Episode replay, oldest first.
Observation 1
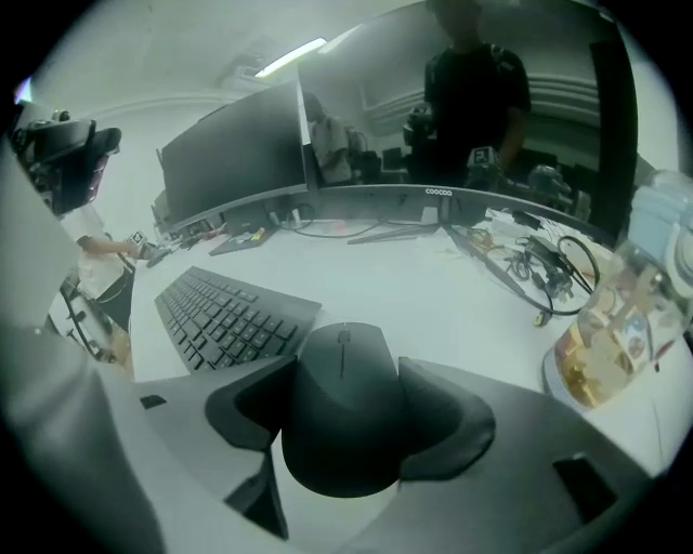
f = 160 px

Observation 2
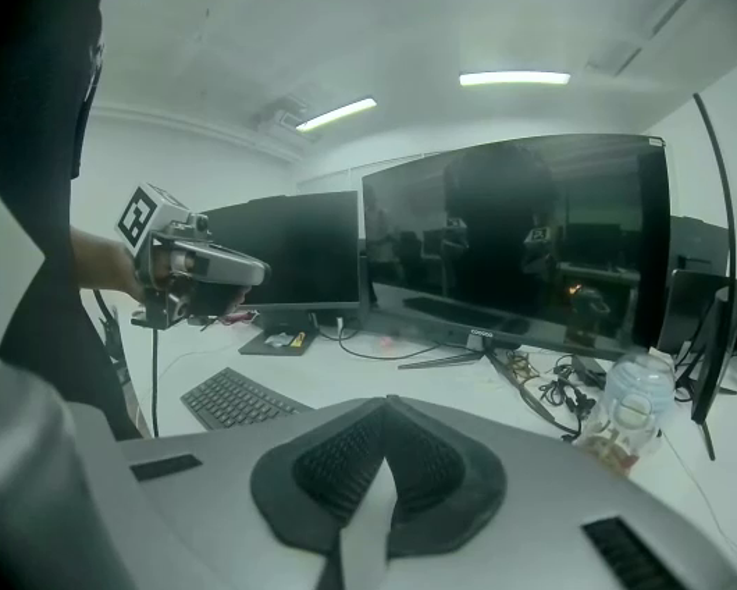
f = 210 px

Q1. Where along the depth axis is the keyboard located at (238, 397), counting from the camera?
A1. 35.1 centimeters

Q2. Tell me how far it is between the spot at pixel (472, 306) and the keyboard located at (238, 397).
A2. 48.7 centimeters

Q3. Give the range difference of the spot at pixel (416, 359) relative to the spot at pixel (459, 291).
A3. 11.1 centimeters

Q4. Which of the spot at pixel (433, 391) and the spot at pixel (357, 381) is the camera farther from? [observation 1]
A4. the spot at pixel (357, 381)

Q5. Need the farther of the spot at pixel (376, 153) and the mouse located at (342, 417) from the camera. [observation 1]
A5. the spot at pixel (376, 153)

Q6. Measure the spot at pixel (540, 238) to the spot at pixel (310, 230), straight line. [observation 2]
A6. 53.4 centimeters

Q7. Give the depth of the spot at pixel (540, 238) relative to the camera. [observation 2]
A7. 27.2 centimeters

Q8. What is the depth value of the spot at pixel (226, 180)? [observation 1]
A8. 37.1 centimeters

